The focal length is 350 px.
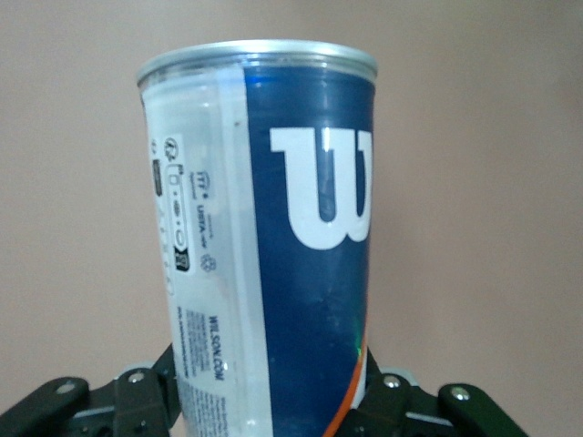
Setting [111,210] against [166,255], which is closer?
[166,255]

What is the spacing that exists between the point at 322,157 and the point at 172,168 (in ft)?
0.128

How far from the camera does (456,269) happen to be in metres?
0.380

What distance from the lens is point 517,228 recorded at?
398mm

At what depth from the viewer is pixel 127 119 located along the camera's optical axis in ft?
1.324

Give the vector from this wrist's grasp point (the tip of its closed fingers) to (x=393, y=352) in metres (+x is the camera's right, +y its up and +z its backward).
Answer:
(0.109, -0.068, -0.188)

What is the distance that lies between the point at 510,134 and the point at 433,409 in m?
0.431

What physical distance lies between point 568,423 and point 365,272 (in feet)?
1.280

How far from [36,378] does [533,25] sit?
72.3 centimetres

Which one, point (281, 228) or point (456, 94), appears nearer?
point (281, 228)

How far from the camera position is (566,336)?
1.207 feet

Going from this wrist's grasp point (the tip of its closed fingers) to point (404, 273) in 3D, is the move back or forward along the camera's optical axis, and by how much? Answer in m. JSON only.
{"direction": "forward", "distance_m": 0.211}

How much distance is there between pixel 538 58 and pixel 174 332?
57.3cm

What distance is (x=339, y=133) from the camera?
89mm

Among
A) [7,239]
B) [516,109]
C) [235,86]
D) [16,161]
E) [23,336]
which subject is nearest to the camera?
[235,86]

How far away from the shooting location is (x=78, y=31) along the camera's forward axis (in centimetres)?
43.3

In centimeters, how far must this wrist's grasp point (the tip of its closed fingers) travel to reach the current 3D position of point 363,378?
6.3

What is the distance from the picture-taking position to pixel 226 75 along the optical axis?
3.22 inches

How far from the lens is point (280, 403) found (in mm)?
97

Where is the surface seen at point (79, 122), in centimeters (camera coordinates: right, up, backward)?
(-24.5, 11.4, -39.9)

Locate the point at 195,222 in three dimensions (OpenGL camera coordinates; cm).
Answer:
(-2.6, 0.0, -9.2)

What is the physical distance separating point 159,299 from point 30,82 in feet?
0.994

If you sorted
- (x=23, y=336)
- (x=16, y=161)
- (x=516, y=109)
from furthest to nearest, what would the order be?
1. (x=516, y=109)
2. (x=16, y=161)
3. (x=23, y=336)

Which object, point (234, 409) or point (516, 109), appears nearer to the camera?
point (234, 409)

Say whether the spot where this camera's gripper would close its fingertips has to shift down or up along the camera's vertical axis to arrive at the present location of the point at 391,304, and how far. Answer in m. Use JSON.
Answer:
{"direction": "down", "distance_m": 0.023}

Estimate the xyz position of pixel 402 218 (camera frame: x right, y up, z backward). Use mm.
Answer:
(120, 4, -393)

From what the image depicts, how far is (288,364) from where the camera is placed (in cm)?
9.6
